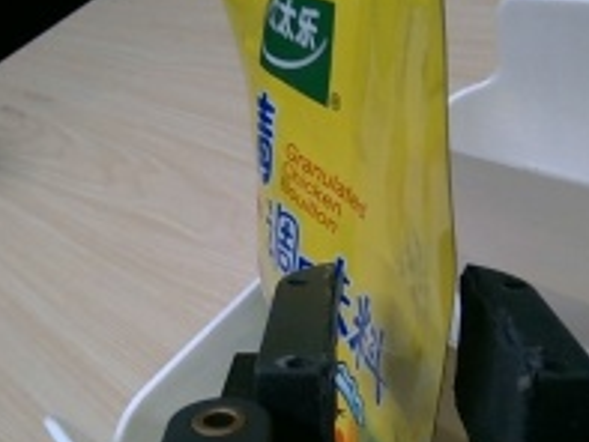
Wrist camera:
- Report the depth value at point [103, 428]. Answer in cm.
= 29.4
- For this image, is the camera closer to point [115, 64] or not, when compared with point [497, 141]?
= no
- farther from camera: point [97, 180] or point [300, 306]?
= point [97, 180]
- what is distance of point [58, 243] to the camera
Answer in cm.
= 42.1
